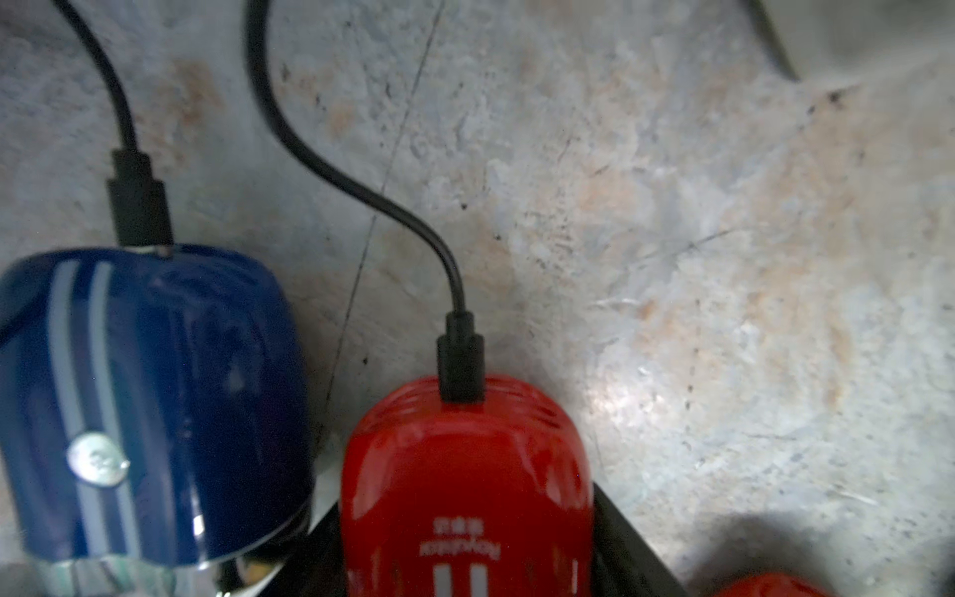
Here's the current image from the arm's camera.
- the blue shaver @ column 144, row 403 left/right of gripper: left
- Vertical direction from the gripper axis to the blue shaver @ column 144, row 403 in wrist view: up
